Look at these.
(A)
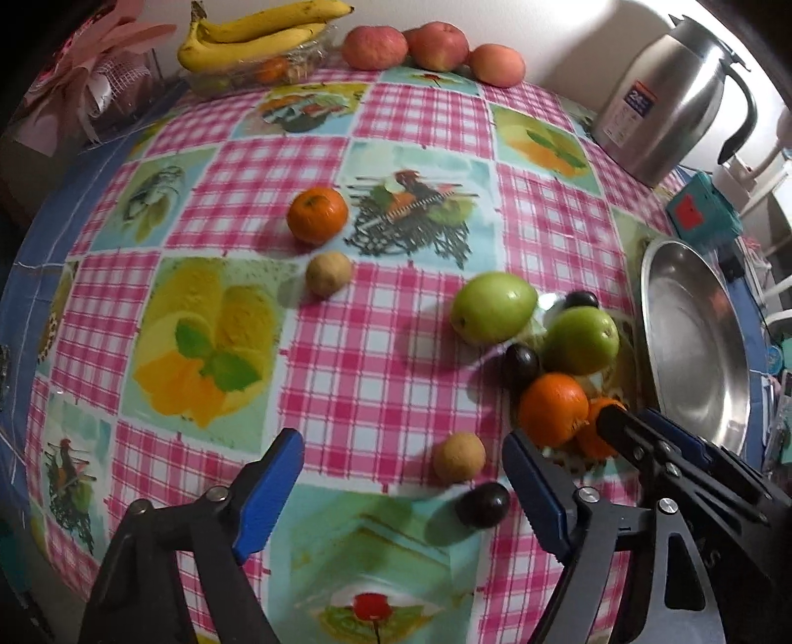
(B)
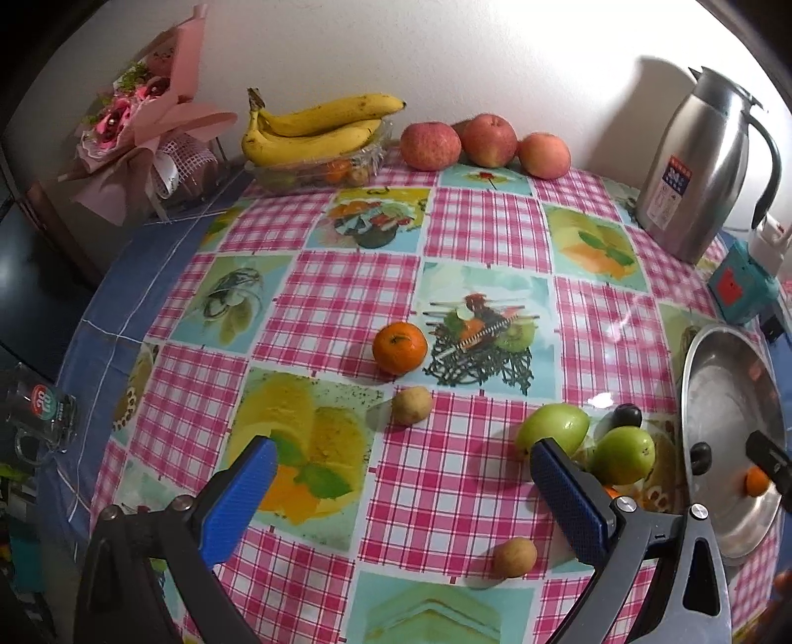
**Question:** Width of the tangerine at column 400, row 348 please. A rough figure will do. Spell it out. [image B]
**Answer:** four centimetres

